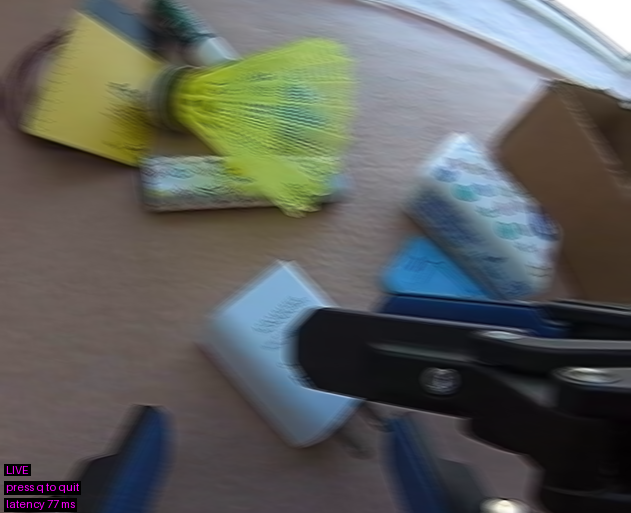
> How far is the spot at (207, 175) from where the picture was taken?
~16.6 centimeters
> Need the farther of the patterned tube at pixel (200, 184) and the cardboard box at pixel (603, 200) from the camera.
the cardboard box
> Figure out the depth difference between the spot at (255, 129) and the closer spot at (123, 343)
~2.7 centimeters
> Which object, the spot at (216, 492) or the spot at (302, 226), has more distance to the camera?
the spot at (302, 226)
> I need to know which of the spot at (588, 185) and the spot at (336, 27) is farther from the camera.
the spot at (336, 27)
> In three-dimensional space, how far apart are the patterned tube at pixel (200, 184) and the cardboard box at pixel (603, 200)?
~20.7 centimeters
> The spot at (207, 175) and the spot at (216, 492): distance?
~10.8 centimeters
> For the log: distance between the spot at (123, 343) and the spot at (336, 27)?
~24.5 centimeters
